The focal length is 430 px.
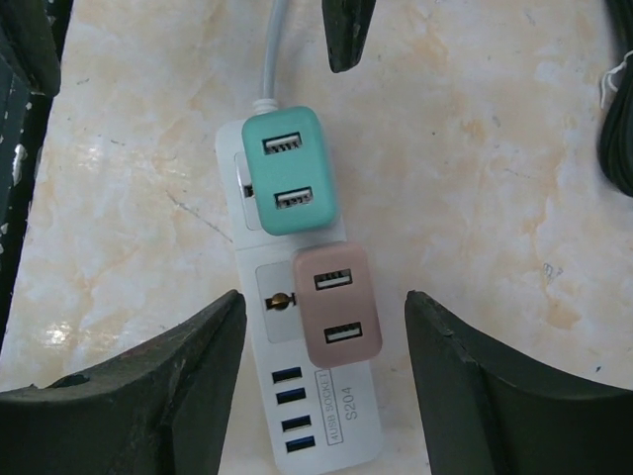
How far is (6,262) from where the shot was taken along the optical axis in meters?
0.204

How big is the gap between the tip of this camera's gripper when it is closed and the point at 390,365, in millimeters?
90

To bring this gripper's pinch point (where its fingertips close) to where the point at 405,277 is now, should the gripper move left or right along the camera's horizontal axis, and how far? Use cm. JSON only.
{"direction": "right", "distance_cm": 4.2}

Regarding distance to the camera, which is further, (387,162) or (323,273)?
(387,162)

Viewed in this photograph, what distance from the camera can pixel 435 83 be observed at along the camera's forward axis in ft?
0.732

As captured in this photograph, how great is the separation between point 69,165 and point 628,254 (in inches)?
11.73

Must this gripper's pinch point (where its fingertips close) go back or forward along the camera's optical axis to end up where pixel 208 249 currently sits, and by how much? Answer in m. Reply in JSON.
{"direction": "forward", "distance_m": 0.063}

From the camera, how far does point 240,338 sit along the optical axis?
14.4 cm

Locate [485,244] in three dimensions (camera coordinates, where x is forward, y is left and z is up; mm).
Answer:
(224, -91, -4)

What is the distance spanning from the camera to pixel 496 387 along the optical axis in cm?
6.8

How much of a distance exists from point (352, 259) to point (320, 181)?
0.028 meters

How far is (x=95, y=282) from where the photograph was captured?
0.208m

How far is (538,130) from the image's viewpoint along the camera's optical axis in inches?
8.96

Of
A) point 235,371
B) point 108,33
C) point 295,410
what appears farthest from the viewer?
point 108,33

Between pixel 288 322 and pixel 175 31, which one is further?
pixel 175 31

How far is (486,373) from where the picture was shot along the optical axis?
7.6 cm

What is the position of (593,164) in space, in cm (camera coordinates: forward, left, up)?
(23.0, -15.6, 4.1)

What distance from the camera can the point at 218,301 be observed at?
0.133 meters

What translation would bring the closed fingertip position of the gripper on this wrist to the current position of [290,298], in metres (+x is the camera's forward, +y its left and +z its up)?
(0.036, 0.015, -0.005)

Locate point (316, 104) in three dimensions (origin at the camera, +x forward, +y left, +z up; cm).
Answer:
(21.8, 0.0, 6.7)

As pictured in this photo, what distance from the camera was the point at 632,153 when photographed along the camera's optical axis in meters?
0.205

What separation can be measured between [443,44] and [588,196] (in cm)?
11.7

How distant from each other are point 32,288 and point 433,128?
8.34 inches

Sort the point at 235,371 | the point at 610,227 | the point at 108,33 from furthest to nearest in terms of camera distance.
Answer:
the point at 610,227 > the point at 108,33 > the point at 235,371

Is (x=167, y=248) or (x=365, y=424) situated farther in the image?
(x=167, y=248)

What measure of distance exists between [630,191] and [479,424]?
0.658 ft

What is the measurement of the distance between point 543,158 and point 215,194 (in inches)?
6.94
